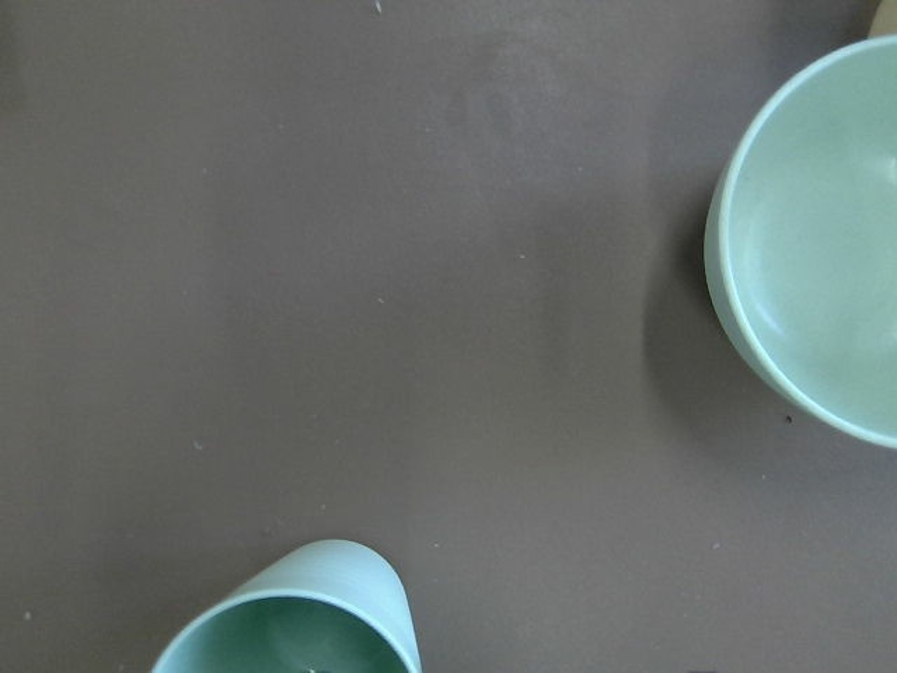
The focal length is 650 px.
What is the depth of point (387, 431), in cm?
25.8
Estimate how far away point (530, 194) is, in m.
0.26
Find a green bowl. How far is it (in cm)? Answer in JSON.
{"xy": [802, 220], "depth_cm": 25.5}
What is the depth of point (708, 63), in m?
0.26
